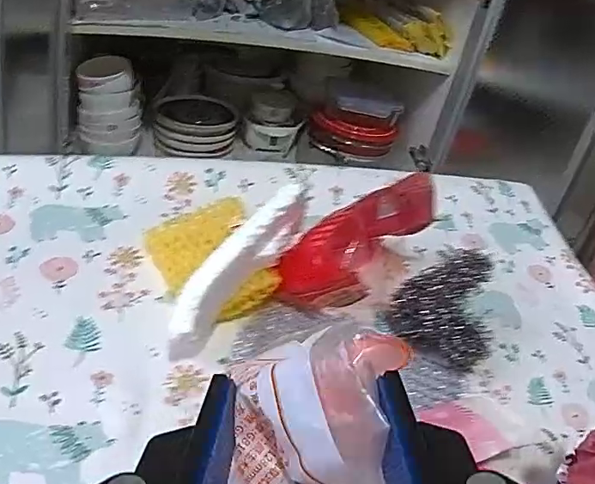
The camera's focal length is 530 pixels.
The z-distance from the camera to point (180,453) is 9 centimetres.
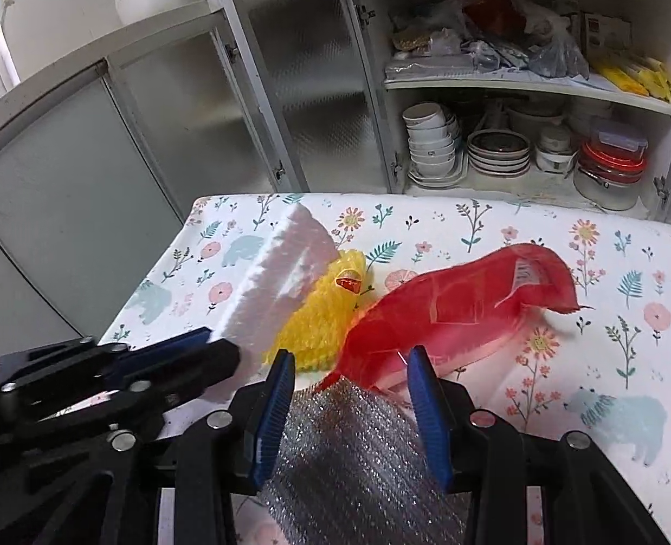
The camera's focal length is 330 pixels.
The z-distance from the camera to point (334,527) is 11 centimetres.
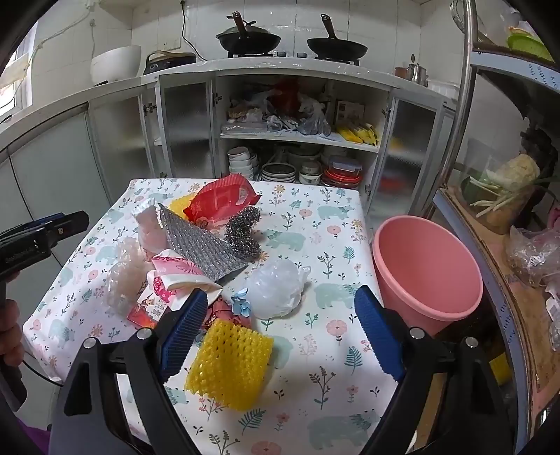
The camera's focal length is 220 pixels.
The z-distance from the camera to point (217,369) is 14 centimetres.
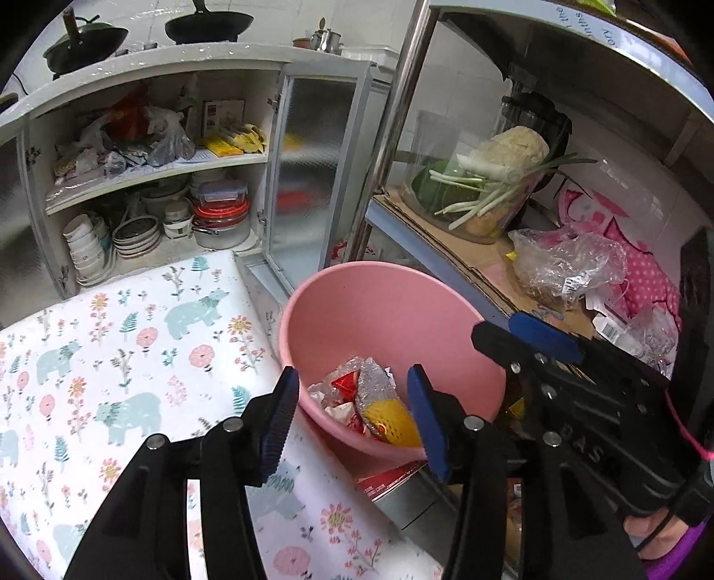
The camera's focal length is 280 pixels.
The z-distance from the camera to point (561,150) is 31 centimetres.
